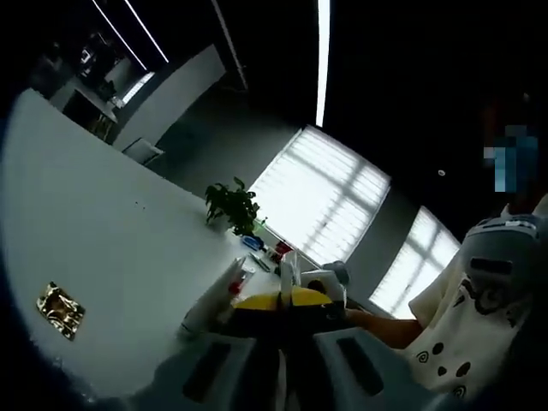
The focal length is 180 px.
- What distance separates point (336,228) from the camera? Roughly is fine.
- About 2.50 metres.
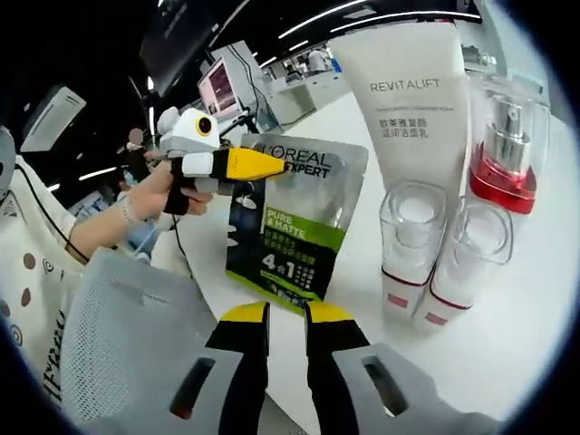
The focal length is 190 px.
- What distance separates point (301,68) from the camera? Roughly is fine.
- About 3.65 metres.
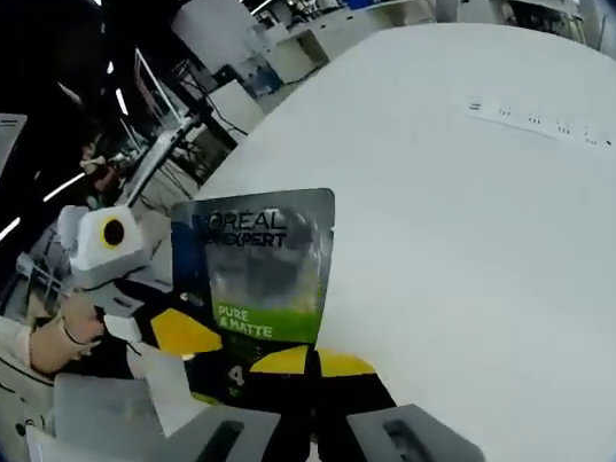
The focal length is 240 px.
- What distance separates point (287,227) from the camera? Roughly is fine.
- About 0.12 metres.
